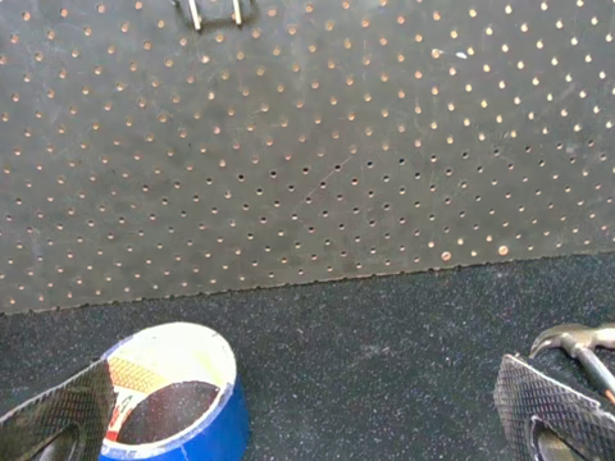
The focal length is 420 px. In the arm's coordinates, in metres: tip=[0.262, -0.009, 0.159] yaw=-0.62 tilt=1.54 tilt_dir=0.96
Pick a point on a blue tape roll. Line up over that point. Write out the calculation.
Blue tape roll: pixel (173, 404)
Going straight down, the gripper lands: below the picture
Error right in the picture ≈ -0.104 m
Error up in the picture ≈ 0.111 m
Picture right, in the arm's axes = (cos(yaw), sin(yaw)) = (cos(-0.62), sin(-0.62)) = (0.814, -0.581)
Picture up, in the arm's axes = (-sin(yaw), cos(yaw)) = (0.581, 0.814)
Move = error right × picture right + error up × picture up = -0.104 × (0.814, -0.581) + 0.111 × (0.581, 0.814) = (-0.020, 0.151) m
Goal = tip + move = (0.262, -0.009) + (-0.020, 0.151) = (0.242, 0.142) m
Distance to move = √((-0.020)² + 0.151²) = 0.152 m
Lined up already (within 0.02 m)? 0.152 ≥ 0.02, so no
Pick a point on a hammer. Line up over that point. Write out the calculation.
Hammer: pixel (590, 352)
Going straight down, the gripper lands: below the picture
Error right in the picture ≈ 0.169 m
Error up in the picture ≈ 0.127 m
Picture right, in the arm's axes = (cos(yaw), sin(yaw)) = (cos(-0.62), sin(-0.62)) = (0.814, -0.581)
Picture up, in the arm's axes = (-sin(yaw), cos(yaw)) = (0.581, 0.814)
Move = error right × picture right + error up × picture up = 0.169 × (0.814, -0.581) + 0.127 × (0.581, 0.814) = (0.211, 0.005) m
Goal = tip + move = (0.262, -0.009) + (0.211, 0.005) = (0.473, -0.004) m
Distance to move = √(0.211² + 0.005²) = 0.211 m
Lined up already (within 0.02 m)? 0.211 ≥ 0.02, so no
